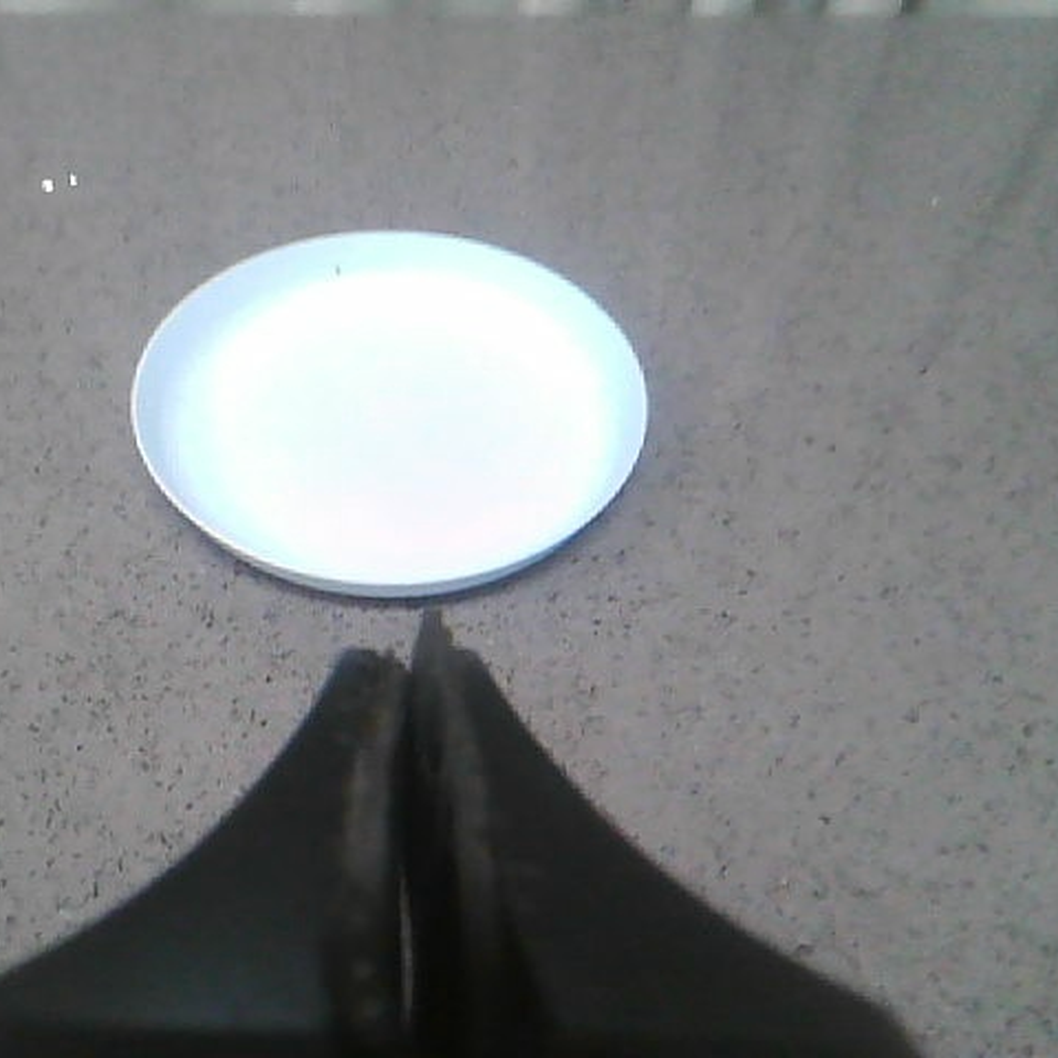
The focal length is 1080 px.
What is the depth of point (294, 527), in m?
0.369
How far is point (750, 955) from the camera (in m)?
0.066
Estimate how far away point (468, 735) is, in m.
0.099
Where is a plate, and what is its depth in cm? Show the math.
Location: (391, 413)
Opposite edges: (133, 414), (646, 414)
Span in the image = 646 - 133 = 513 px
True span ≈ 18.2 cm
Distance = focal length · true span / span in the image = 1080 · 18.2 / 513 = 38.3 cm
